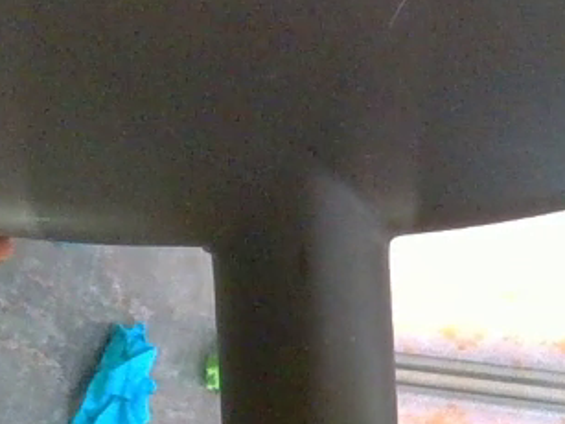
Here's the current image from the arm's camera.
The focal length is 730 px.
Measured from the camera, pixel [488, 117] is three inches away.
A straight line from pixel [199, 384] to pixel [319, 47] would be nineteen inches long.
Pixel [199, 384] appears at a camera distance of twenty-one inches.
Comparing pixel [424, 94] and pixel [214, 412], the more distant object is pixel [214, 412].
From the lens, pixel [251, 238] is about three inches away.
